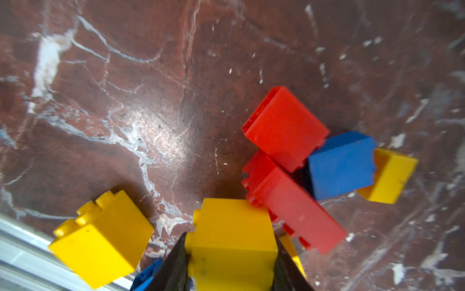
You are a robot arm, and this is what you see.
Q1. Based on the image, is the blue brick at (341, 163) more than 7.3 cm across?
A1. No

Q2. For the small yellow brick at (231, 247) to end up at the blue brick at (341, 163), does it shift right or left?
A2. Right

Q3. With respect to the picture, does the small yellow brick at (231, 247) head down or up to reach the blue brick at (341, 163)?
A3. Up

